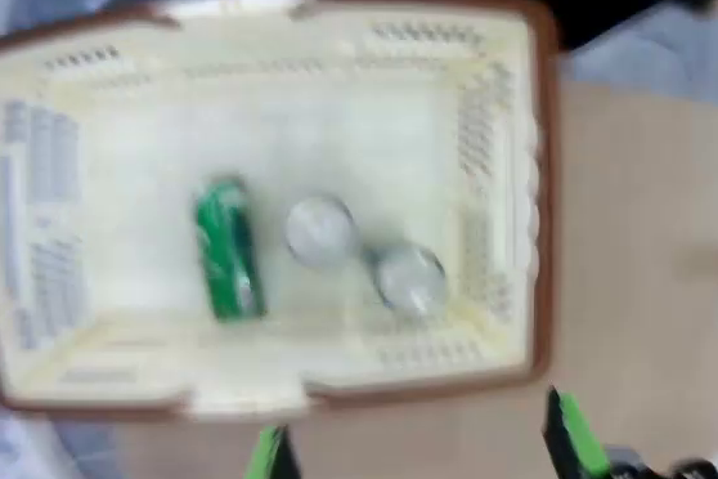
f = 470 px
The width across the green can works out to 5 cm.
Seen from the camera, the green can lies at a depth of 38 cm.
